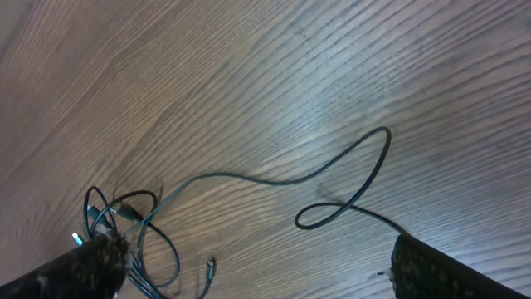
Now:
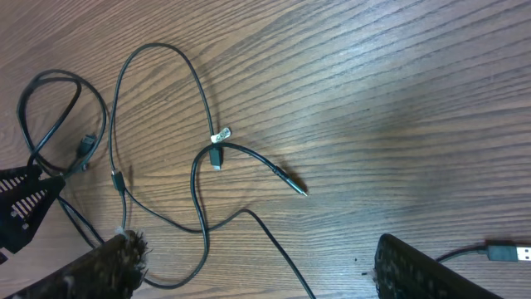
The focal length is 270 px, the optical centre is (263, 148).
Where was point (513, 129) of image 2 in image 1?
[315, 155]
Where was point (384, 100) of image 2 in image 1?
[238, 153]
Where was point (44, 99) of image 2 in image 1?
[32, 202]
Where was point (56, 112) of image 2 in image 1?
[42, 210]
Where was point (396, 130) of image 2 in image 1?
[252, 172]
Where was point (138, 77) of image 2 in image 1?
[89, 172]
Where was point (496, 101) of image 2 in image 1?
[298, 139]
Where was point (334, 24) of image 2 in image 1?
[193, 111]
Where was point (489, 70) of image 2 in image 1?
[286, 120]
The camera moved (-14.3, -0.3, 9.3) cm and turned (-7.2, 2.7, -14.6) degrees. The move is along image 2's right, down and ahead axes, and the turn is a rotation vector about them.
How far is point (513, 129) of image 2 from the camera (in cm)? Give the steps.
In image 1: (315, 155)
Lens distortion: small
With the camera's turn undone = (315, 155) rotated by (7.2, -2.7, 14.6) degrees = (303, 133)
Parallax in x = 303 − 513 = -210 px
Pixels from centre = 303 − 263 = 40 px
Depth = (focal length × move right − pixels from centre × move ahead) ÷ parallax = (270 × (-14.3) − 40 × 9.3) ÷ (-210) = (-3861 − 372) ÷ (-210) = -4233 ÷ (-210) = 20.2 cm
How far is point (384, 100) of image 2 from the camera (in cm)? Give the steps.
In image 1: (238, 153)
Lens distortion: small
With the camera's turn undone = (238, 153) rotated by (7.2, -2.7, 14.6) degrees = (229, 111)
Parallax in x = 229 − 384 = -155 px
Pixels from centre = 229 − 263 = -34 px
Depth = (focal length × move right − pixels from centre × move ahead) ÷ parallax = (270 × (-14.3) − (-34) × 9.3) ÷ (-155) = (-3861 − (-316.2)) ÷ (-155) = -3544.8 ÷ (-155) = 22.9 cm
